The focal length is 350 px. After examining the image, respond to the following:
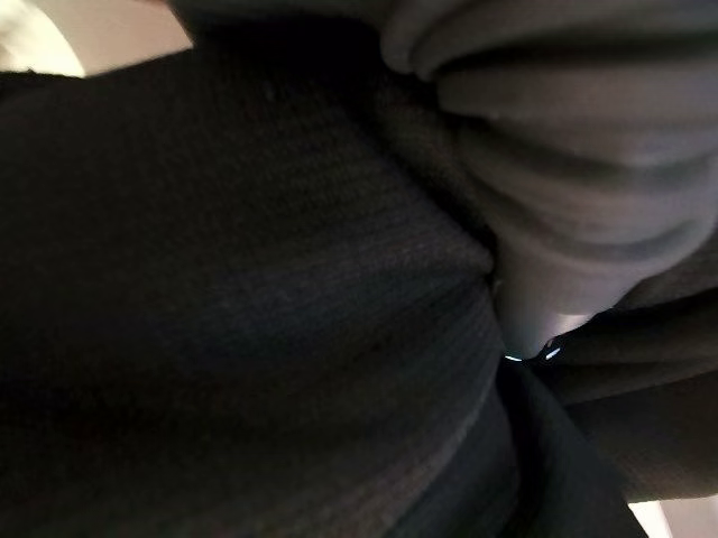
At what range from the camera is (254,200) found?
7.5 centimetres

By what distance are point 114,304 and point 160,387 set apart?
17mm

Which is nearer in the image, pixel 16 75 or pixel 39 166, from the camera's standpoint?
pixel 39 166

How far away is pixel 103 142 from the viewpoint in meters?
0.048

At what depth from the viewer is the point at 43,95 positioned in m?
0.059

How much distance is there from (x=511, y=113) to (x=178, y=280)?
0.065 m

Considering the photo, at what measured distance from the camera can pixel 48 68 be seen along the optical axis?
21.80 inches

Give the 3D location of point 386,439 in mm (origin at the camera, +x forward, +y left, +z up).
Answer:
(70, -3, -31)

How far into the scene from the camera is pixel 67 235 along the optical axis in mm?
61

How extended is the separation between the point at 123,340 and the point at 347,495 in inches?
1.89

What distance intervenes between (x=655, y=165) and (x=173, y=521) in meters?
0.095

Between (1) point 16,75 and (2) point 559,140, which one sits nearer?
(2) point 559,140

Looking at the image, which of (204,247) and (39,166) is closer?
(39,166)

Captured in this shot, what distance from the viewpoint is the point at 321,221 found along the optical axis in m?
0.075

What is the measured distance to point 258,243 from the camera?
73 millimetres

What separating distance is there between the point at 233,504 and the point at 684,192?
9.0cm

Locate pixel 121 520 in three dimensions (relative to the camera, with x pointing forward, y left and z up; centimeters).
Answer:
(5.8, 4.2, -3.9)

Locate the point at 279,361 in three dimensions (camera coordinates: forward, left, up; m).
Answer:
(0.071, 0.018, -0.015)

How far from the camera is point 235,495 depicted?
0.171 feet

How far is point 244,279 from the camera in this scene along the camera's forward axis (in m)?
0.070

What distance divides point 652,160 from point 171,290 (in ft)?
0.274
